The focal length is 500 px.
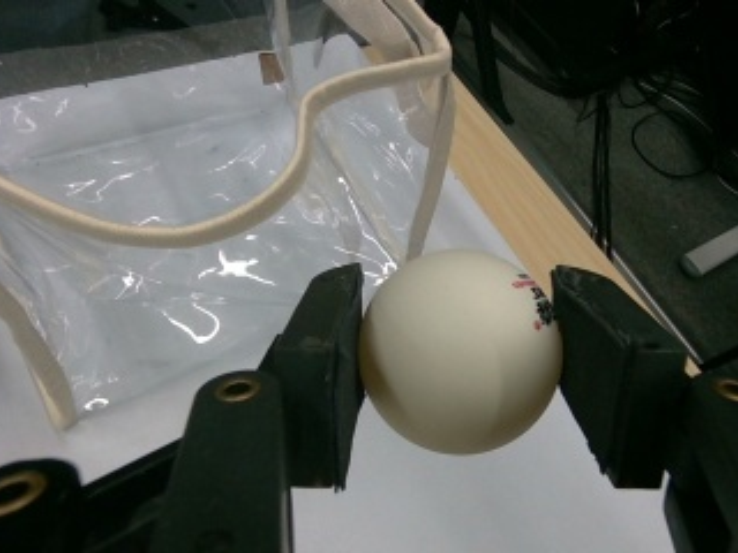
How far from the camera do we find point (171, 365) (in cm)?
32.7

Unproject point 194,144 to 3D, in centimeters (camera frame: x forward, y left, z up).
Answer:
(41.8, 13.9, 10.7)

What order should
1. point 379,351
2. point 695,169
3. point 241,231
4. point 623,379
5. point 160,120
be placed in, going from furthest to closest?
point 695,169
point 160,120
point 241,231
point 379,351
point 623,379

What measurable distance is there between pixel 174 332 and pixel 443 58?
244 mm

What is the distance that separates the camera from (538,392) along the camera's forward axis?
0.088 m

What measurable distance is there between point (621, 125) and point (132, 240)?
1643 mm

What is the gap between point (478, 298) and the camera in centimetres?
9.0

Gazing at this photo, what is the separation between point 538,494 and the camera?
12.34 inches

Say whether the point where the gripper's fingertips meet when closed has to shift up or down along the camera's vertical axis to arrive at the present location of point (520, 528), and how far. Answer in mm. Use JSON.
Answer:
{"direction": "down", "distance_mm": 149}

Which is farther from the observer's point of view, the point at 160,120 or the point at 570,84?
the point at 570,84

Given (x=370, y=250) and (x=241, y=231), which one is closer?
(x=241, y=231)

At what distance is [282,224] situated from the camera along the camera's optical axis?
39.2 centimetres

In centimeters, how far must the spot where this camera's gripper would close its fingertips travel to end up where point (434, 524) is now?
23.6

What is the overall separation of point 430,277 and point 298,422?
0.036 meters

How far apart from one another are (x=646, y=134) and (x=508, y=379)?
1.685 metres

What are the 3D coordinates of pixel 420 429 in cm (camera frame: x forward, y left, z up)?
(9.0, -1.0, -2.8)

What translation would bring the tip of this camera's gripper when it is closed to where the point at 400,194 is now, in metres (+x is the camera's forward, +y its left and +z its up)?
(0.313, -0.008, 0.078)

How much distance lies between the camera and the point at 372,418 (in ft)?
1.067

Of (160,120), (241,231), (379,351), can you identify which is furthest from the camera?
(160,120)

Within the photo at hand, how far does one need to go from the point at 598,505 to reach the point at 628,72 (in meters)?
1.588

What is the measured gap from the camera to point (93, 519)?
66mm

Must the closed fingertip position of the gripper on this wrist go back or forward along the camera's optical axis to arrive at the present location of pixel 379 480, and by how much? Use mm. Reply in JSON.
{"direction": "forward", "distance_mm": 196}

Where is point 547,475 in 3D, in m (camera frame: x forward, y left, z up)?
(0.319, -0.118, -0.132)

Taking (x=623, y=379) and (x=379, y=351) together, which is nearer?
(x=623, y=379)

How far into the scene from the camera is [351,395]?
0.287ft

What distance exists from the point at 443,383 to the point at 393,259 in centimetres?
30.5

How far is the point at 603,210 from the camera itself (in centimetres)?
130.0
